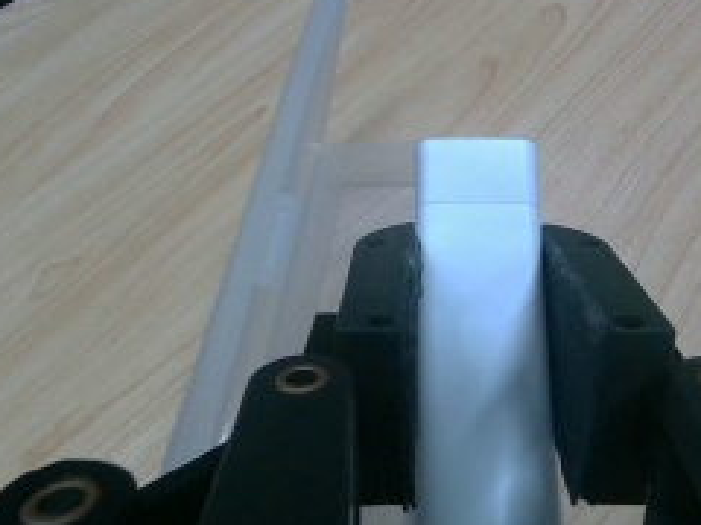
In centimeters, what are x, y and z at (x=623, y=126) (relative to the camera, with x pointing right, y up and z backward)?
(9.7, 4.8, -21.4)

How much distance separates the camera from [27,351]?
8.89 inches

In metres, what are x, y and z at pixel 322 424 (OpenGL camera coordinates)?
(-0.003, -0.017, -0.067)

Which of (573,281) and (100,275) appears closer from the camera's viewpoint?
(573,281)

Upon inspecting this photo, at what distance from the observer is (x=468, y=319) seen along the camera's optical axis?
9.2cm

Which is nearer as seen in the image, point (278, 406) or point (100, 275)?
point (278, 406)

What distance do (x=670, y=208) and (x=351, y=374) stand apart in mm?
157

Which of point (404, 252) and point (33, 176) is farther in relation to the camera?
point (33, 176)

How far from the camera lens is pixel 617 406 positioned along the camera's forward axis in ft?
0.24

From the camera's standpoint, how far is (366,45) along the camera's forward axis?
272 millimetres

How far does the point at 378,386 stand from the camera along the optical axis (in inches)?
3.07

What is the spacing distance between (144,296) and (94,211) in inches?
2.01

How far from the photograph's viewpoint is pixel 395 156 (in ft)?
0.75

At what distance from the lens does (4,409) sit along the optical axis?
0.21 meters

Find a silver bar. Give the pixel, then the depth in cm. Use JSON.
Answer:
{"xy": [471, 293], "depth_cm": 9.4}

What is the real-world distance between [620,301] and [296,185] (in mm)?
68

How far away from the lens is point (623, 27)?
0.24 meters

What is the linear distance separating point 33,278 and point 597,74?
0.22 meters
